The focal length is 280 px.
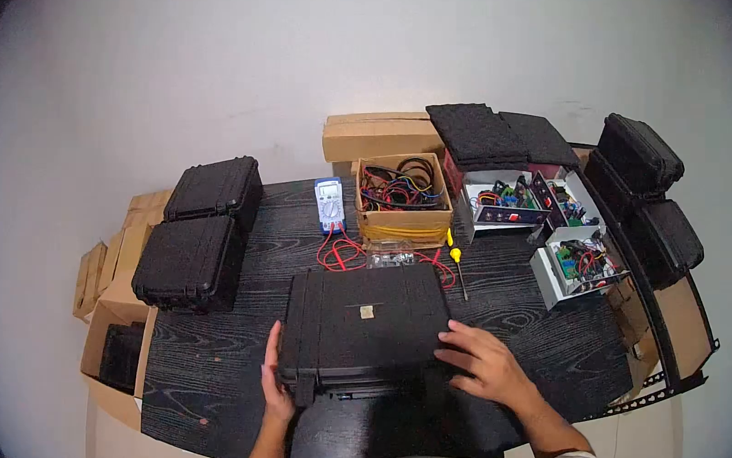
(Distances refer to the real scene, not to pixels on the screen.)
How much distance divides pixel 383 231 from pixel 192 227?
46.2cm

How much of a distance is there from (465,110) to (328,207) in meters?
0.466

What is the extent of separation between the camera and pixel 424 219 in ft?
1.902

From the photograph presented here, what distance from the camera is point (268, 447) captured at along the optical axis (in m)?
0.322

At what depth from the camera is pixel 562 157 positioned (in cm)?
64.2

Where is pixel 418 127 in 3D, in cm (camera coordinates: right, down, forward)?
(20.3, -39.0, 101.9)

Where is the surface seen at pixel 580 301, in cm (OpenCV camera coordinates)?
(54.1, 18.3, 53.9)

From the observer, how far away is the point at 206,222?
60.1cm

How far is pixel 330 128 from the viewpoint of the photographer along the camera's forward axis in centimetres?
103.2

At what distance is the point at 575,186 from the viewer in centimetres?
64.1

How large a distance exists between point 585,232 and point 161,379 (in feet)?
3.511

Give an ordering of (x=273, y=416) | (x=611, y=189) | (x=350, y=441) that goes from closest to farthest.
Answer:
(x=273, y=416)
(x=350, y=441)
(x=611, y=189)

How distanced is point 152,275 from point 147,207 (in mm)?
1049

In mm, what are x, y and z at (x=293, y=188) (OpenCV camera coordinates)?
(-231, -129, 869)

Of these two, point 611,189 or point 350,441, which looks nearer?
point 350,441

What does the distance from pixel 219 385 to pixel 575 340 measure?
2.617 feet

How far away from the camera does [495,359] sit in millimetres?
321

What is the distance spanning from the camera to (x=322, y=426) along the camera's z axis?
407 millimetres

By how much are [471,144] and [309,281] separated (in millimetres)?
470

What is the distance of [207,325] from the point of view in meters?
0.522

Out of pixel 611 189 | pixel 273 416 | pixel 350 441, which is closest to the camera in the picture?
pixel 273 416
